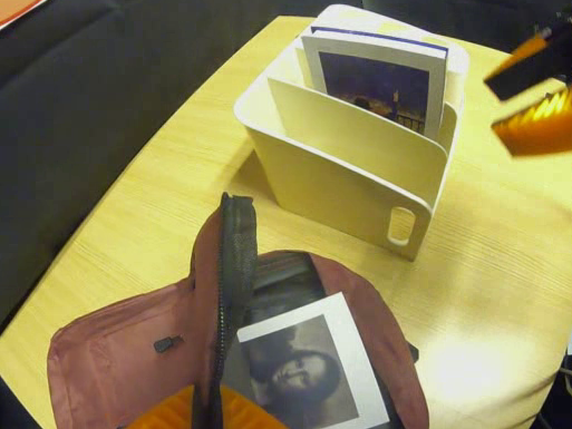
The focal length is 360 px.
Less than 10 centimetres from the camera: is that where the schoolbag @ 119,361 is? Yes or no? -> no
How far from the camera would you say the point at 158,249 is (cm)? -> 51.1 centimetres
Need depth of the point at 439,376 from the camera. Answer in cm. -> 35.9 centimetres
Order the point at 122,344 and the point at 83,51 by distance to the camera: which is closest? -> the point at 122,344
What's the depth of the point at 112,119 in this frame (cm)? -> 49.6 centimetres
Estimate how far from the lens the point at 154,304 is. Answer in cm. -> 35.0 centimetres
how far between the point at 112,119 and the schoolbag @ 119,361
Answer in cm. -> 40.9 centimetres
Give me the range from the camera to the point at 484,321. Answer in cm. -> 38.9 centimetres
